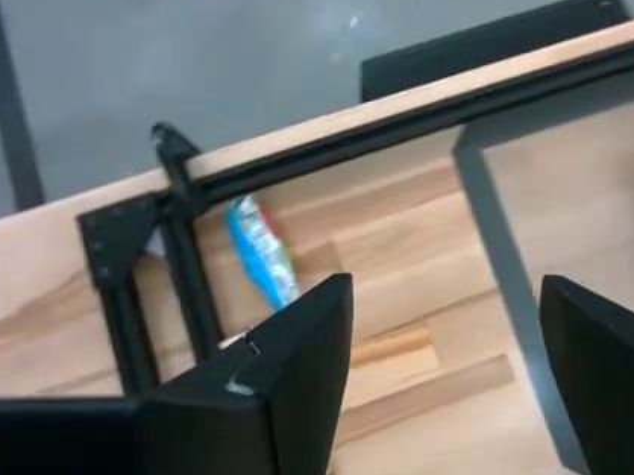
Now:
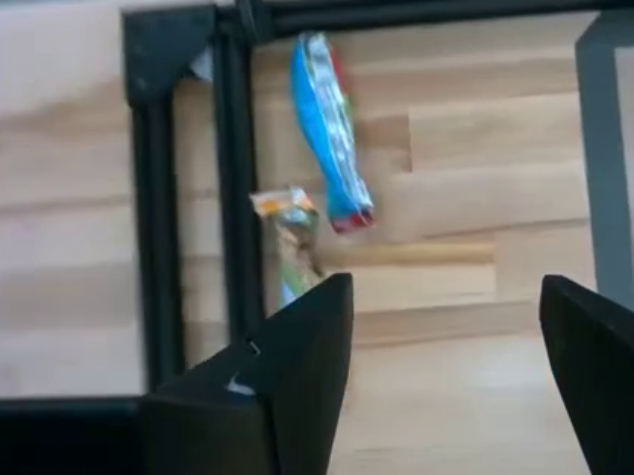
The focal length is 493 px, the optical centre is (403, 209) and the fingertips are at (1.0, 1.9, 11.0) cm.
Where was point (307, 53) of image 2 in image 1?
[239, 214]
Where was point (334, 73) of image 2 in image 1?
[265, 224]
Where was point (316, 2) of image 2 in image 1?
[238, 169]
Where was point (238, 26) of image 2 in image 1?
[177, 205]
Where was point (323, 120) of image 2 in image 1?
[266, 265]
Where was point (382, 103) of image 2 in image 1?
[311, 237]
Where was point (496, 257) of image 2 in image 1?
[433, 338]
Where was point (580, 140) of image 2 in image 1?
[474, 227]
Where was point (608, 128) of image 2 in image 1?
[493, 212]
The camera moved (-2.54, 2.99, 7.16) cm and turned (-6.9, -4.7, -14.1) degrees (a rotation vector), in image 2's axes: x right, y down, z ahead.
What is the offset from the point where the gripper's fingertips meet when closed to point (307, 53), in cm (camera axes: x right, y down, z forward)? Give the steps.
Match in image 1: (239, 214)
Lens distortion: small
Without the rotation = (239, 214) rotated by (6.9, 4.7, 14.1) degrees = (292, 121)
Parallax in y = 121 - 53 = 68 px
Pixels from centre = 121 - 209 = -88 px
Depth = (focal length * move down - pixels from centre * move ahead) / parallax = (493 * 2.99 - (-88) * 7.16) / 68 = (1474.07 - (-630.08)) / 68 = 2104.15 / 68 = 30.9 cm
Right of the camera = (x - centre x) * depth / focal length = (307 - 403) * 30.9 / 493 = -6.0 cm
Down from the camera = (y - centre y) * depth / focal length = (53 - 209) * 30.9 / 493 = -9.8 cm
From the fingertips = (right, down, depth) - fingertips = (-6.0, -9.8, 30.9) - (1.0, 1.9, 11.0) = (-7.0, -11.7, 19.9) cm
Between the fingers? no
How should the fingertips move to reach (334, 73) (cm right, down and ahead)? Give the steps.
Match in image 1: (265, 224)
Lens distortion: small
Without the rotation = (265, 224) rotated by (6.9, 4.7, 14.1) degrees = (314, 137)
Parallax in y = 137 - 73 = 64 px
Pixels from centre = 137 - 209 = -72 px
Depth = (focal length * move down - pixels from centre * move ahead) / parallax = (493 * 2.99 - (-72) * 7.16) / 64 = (1474.07 - (-515.52)) / 64 = 1989.59 / 64 = 31.1 cm
Right of the camera = (x - centre x) * depth / focal length = (334 - 403) * 31.1 / 493 = -4.4 cm
Down from the camera = (y - centre y) * depth / focal length = (73 - 209) * 31.1 / 493 = -8.6 cm
From the fingertips = (right, down, depth) - fingertips = (-4.4, -8.6, 31.1) - (1.0, 1.9, 11.0) = (-5.4, -10.5, 20.1) cm
Between the fingers? no
